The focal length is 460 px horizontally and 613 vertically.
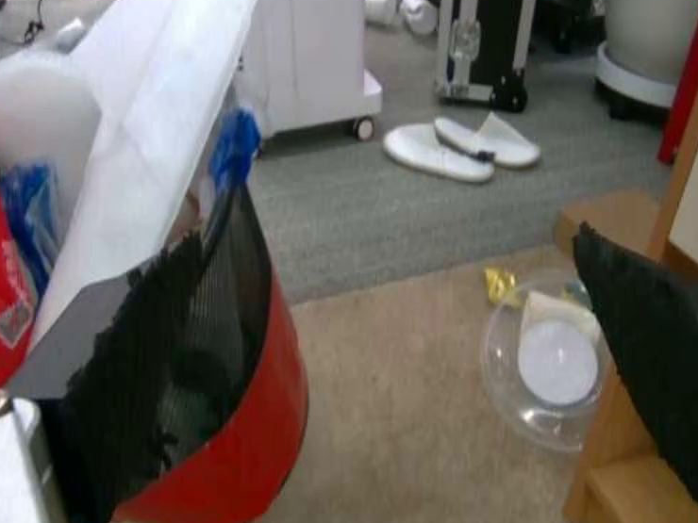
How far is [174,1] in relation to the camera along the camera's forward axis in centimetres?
26.8

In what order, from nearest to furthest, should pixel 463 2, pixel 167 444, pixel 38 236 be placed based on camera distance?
pixel 167 444 → pixel 38 236 → pixel 463 2

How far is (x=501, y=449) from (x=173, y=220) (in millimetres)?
459

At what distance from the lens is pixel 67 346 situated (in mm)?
80

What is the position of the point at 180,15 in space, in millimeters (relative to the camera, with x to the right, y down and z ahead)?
(-96, -105, 259)

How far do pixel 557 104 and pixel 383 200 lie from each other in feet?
2.19

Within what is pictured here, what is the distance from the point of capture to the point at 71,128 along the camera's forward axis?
28.8cm

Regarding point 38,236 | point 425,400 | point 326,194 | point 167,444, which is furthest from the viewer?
point 326,194

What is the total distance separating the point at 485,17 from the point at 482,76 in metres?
0.12

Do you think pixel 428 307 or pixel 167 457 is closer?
pixel 167 457

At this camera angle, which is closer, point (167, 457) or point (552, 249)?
point (167, 457)

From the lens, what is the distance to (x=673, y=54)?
1.08 meters

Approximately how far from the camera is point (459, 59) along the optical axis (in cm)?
122.8

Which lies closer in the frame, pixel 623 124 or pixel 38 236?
pixel 38 236

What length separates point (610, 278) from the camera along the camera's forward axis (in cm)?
10.7

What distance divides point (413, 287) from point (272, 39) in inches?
20.20

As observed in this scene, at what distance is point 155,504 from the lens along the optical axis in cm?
27.6

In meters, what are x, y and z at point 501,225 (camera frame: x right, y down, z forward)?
(0.294, -0.053, 0.886)

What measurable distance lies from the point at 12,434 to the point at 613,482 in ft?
1.67

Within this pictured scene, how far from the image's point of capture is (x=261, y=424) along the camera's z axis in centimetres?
30.9

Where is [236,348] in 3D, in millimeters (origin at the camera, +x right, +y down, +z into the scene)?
(-65, 37, 266)

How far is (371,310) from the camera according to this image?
28.62 inches

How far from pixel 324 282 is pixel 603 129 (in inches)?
33.61
